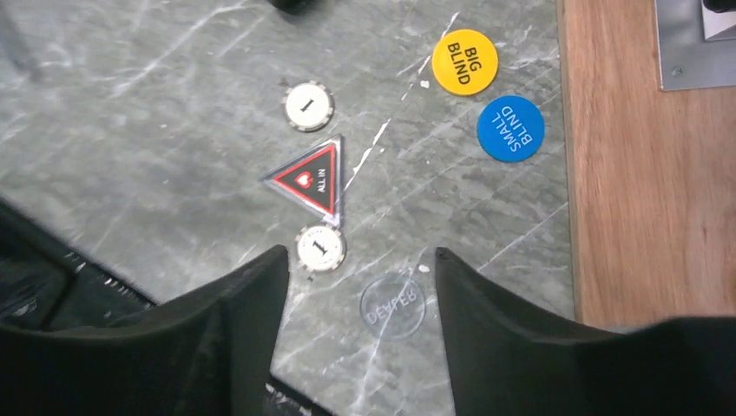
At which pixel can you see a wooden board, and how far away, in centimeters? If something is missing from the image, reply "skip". (642, 174), 27.4 cm
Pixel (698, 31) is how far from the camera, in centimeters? 26.9 cm
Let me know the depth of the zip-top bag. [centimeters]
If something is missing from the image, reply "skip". skip
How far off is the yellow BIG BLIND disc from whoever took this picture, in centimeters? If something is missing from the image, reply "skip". 28.5 cm
